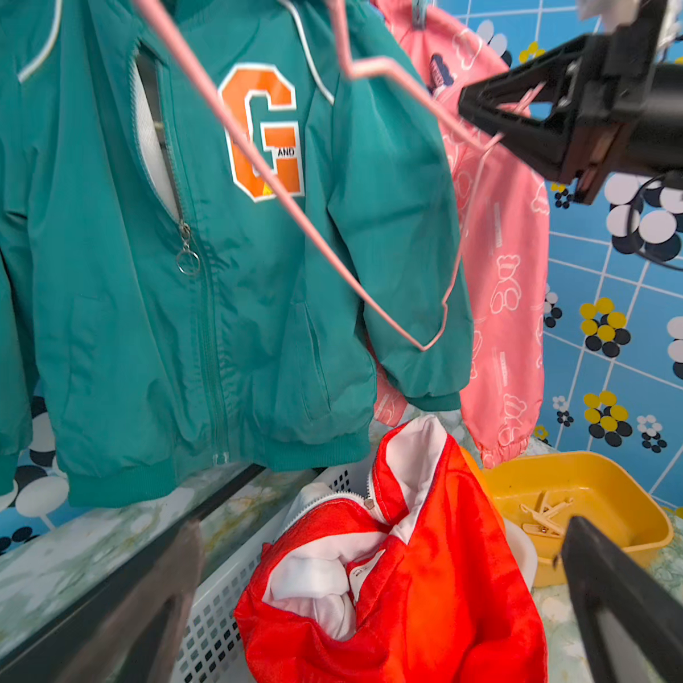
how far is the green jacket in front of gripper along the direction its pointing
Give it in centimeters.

about 25.9 cm

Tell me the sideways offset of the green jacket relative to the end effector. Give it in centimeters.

left by 17.1 cm

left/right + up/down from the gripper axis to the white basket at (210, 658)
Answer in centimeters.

left by 16.7 cm; down by 37.2 cm

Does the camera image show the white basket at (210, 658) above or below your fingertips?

below

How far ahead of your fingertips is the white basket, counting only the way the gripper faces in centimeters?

about 13.9 cm

